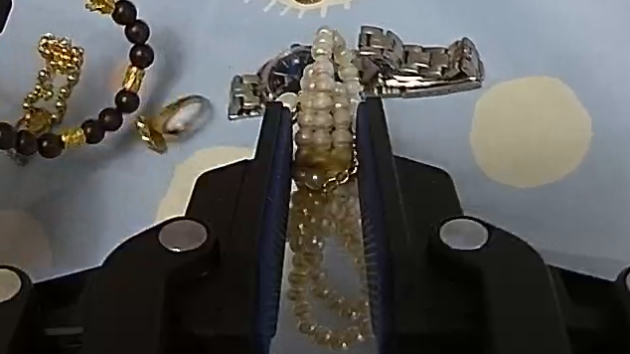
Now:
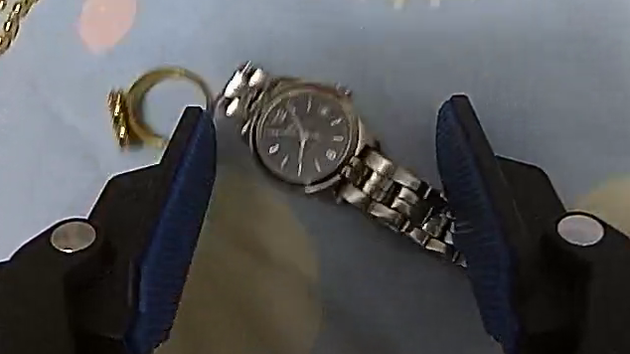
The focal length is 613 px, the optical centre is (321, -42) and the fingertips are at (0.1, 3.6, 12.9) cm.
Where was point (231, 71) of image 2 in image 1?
[228, 83]
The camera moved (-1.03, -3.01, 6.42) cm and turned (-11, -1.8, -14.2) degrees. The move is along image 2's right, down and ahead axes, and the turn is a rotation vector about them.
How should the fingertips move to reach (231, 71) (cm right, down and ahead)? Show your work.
Match in image 1: (228, 83)
Lens distortion: small
With the camera's turn undone = (228, 83) rotated by (11, 1.8, 14.2) degrees = (236, -59)
Disparity in y = -59 − 71 = -130 px
Pixels from centre = -59 − (-42) = -17 px
Depth = (focal length × move down − pixels from centre × move ahead) / disparity = (613 × (-3.01) − (-17) × 6.42) / (-130) = (-1845.13 − (-109.14)) / (-130) = -1735.99 / (-130) = 13.4 cm
Right of the camera = (x − centre x) × depth / focal length = (231 − 321) × 13.4 / 613 = -2.0 cm
Down from the camera = (y − centre y) × depth / focal length = (71 − (-42)) × 13.4 / 613 = 2.5 cm
From the fingertips = (right, down, depth) − fingertips = (-2.0, 2.5, 13.4) − (0.1, 3.6, 12.9) = (-2.1, -1.1, 0.5) cm
Between the fingers? maybe
